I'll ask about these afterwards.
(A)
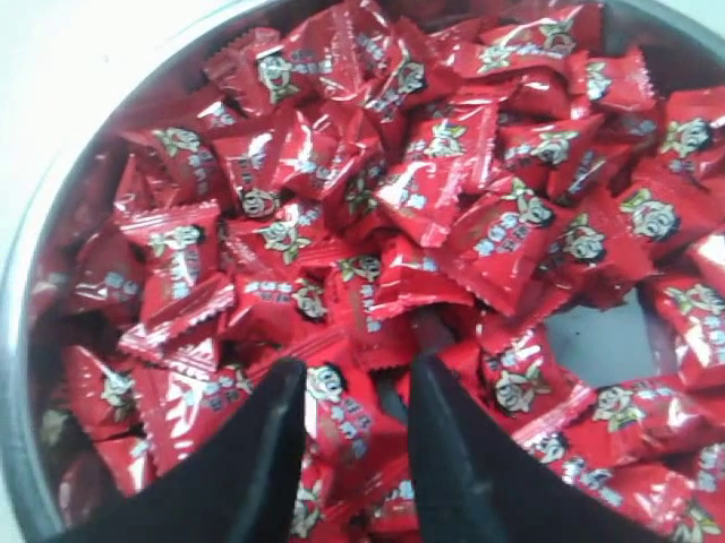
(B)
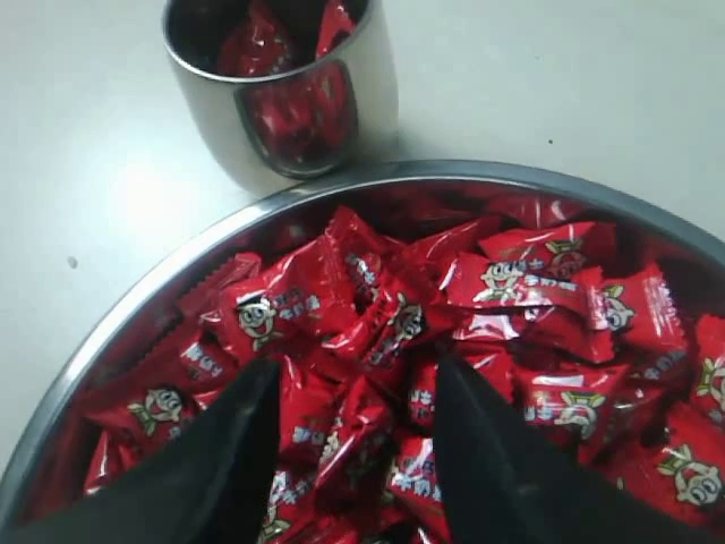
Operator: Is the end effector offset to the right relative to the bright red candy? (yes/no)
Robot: No.
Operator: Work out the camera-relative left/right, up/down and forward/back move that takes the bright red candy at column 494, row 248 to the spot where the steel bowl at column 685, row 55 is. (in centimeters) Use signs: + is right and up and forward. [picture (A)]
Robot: (+6.3, +6.0, +1.7)
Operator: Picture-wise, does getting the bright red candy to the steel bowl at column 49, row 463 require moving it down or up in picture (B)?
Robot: down
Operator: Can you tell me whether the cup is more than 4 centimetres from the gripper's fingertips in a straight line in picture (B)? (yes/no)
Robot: Yes.
